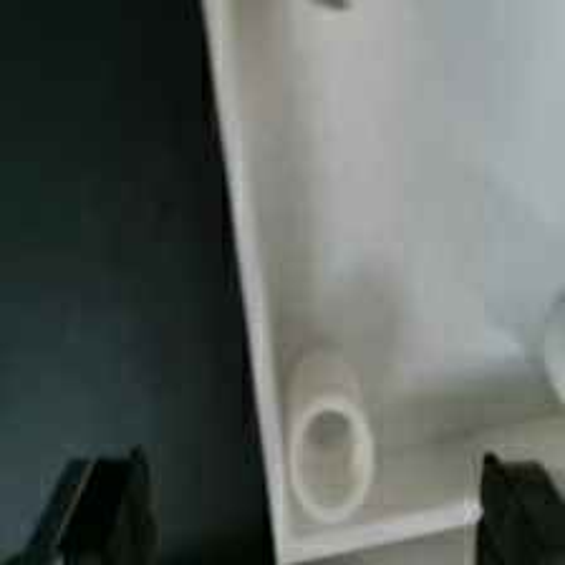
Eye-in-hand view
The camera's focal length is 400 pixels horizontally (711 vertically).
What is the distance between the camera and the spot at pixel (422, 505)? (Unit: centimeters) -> 17.2 cm.
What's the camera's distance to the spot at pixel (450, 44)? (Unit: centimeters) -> 15.6 cm.
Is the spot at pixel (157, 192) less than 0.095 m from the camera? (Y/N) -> N.
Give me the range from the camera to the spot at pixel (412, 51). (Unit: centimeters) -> 15.6 cm.
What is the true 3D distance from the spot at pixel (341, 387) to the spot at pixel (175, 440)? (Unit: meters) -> 0.082 m.
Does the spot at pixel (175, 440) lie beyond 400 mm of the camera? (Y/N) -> N.
